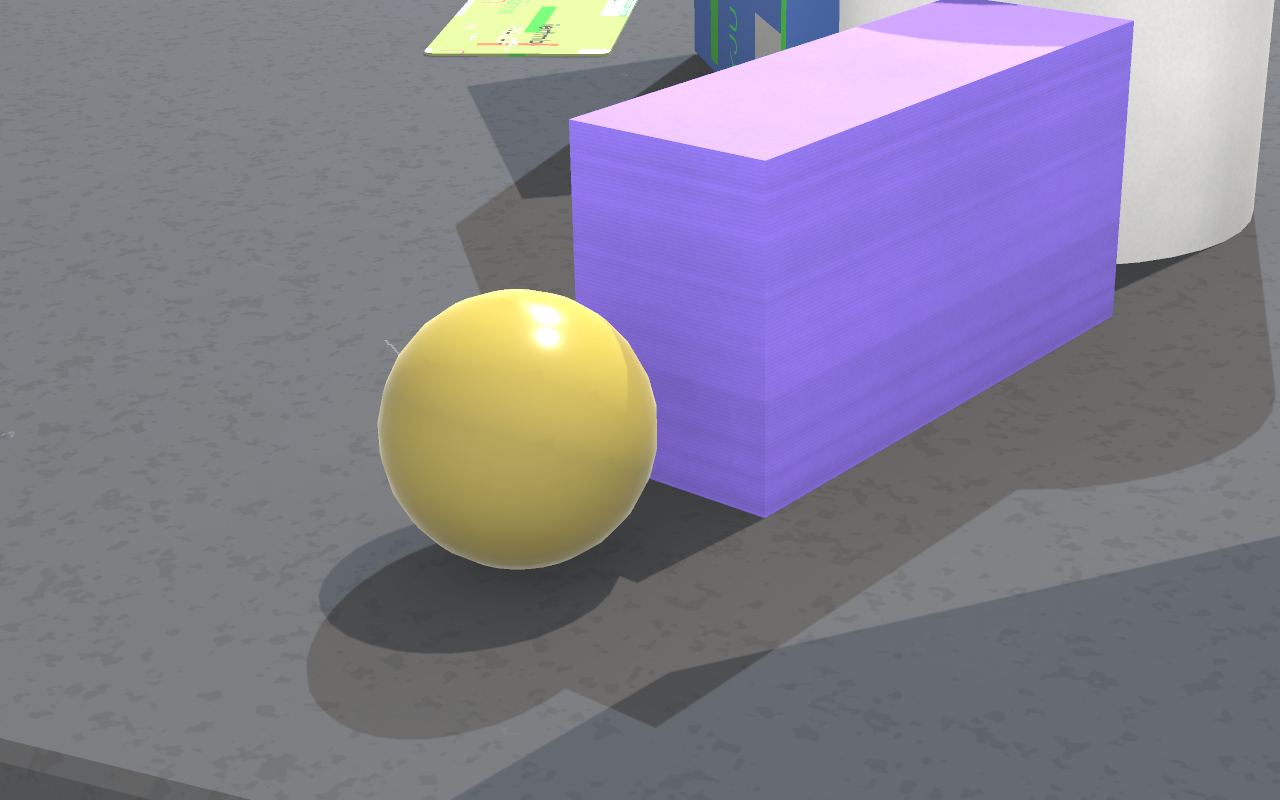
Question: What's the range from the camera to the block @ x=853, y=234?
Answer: 308 mm

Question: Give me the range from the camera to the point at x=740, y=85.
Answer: 325 mm

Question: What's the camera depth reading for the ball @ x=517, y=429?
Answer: 271 mm

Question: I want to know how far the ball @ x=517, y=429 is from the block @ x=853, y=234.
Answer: 67 mm

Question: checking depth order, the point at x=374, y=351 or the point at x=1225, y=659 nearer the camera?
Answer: the point at x=1225, y=659

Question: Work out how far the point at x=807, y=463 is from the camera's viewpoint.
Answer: 313 mm

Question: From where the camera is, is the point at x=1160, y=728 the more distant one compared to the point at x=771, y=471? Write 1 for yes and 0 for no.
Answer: 0

